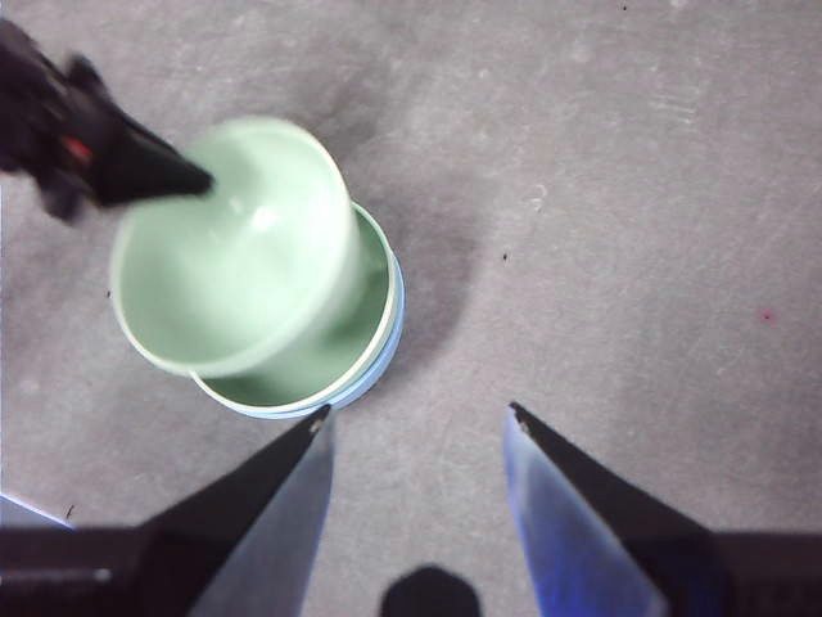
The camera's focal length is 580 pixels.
The top green bowl measures 13.6 cm across.
From the look of it, the top green bowl is 34.6 cm from the camera.
